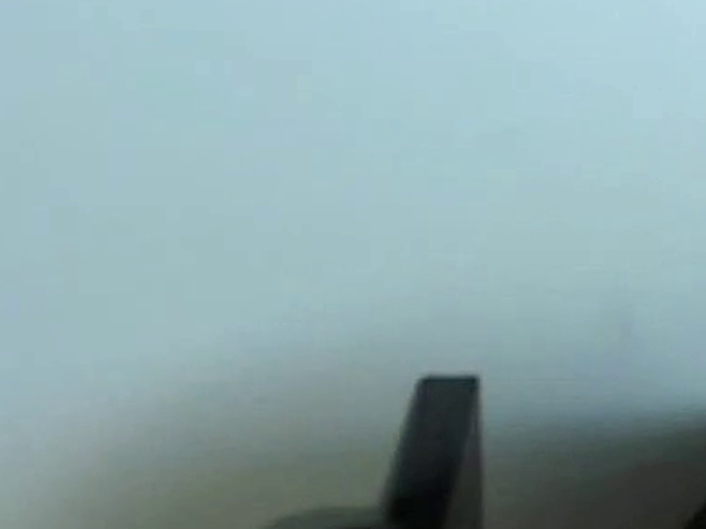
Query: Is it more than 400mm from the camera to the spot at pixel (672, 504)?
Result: No.
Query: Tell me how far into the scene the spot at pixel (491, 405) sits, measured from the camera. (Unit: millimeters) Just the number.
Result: 264
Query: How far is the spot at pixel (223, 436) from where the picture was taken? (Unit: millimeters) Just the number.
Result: 260
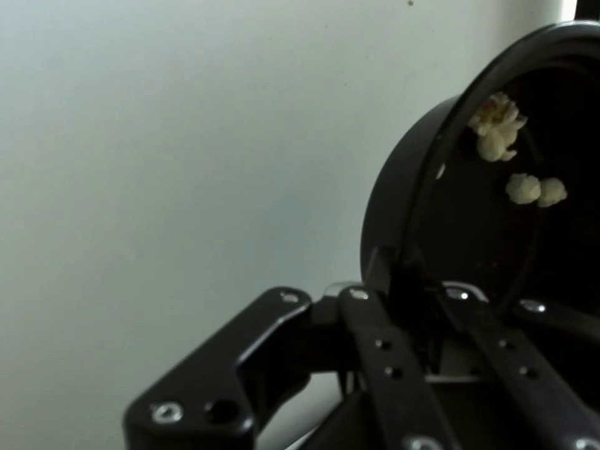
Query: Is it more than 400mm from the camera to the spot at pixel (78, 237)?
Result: No.
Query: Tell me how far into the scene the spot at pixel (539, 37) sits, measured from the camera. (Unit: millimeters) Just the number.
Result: 152
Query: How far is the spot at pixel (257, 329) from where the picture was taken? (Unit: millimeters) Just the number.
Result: 109
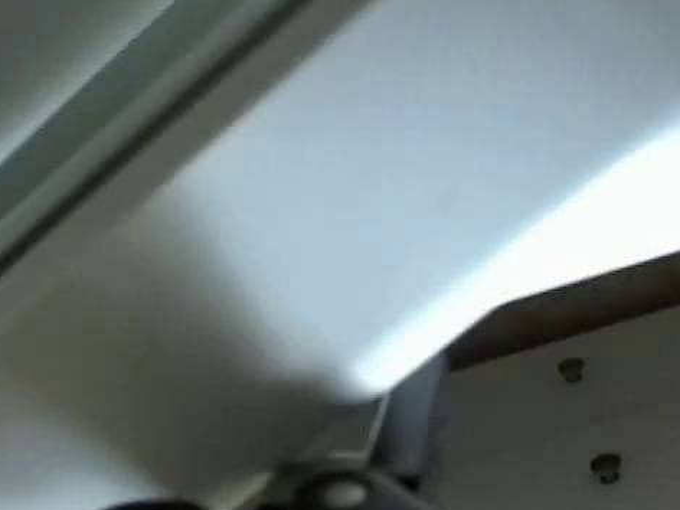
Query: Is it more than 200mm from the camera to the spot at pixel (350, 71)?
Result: No.
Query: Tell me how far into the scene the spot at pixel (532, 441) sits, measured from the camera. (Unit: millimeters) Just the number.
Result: 1026
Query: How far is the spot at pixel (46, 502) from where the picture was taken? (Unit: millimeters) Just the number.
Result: 140
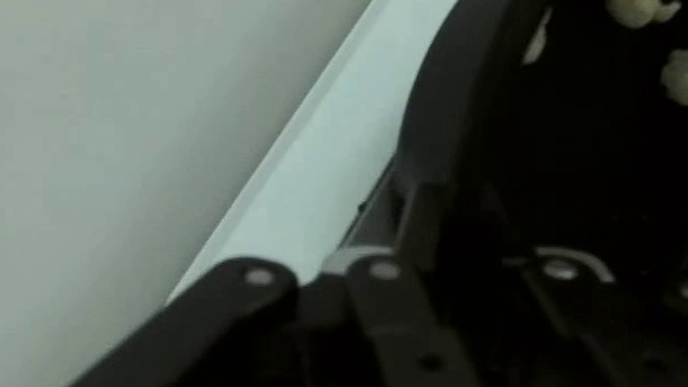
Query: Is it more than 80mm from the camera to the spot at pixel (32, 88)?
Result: Yes.
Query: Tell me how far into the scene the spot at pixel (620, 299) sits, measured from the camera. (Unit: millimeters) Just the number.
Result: 124
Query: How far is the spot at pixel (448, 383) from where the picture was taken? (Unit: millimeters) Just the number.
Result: 96
